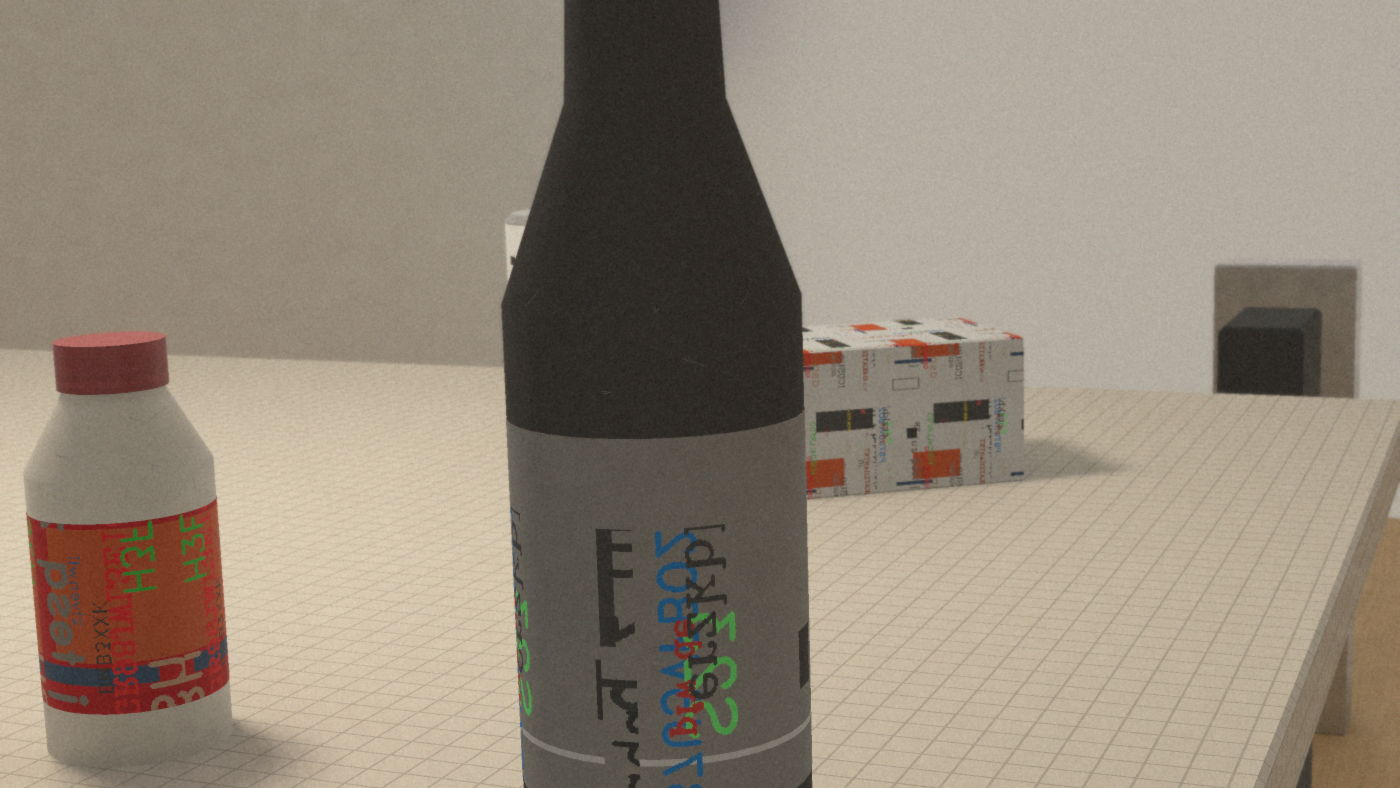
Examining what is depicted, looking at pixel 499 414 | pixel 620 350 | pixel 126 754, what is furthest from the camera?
pixel 499 414

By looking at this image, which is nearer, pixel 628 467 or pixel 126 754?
pixel 628 467

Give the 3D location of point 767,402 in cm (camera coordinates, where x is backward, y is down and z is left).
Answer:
(-38.0, 0.2, -1.3)

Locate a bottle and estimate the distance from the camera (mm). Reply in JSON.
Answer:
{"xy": [125, 562], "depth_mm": 531}

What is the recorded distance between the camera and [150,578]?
534 mm

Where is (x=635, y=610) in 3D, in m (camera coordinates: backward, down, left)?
(-0.378, 0.041, 0.012)

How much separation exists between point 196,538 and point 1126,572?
1.097 ft

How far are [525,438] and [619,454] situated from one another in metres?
0.023

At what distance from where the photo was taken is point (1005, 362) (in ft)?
2.799

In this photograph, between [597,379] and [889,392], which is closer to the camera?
[597,379]

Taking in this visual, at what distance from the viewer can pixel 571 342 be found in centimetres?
37.3

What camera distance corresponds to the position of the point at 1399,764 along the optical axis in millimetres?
3131

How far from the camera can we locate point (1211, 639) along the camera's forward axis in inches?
24.65

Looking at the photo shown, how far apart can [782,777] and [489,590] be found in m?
0.329

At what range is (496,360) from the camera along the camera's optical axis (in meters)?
5.347

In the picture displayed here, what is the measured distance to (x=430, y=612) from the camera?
0.684 meters

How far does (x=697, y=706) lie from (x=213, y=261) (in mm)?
4235

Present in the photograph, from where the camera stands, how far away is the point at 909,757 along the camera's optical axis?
52.9cm
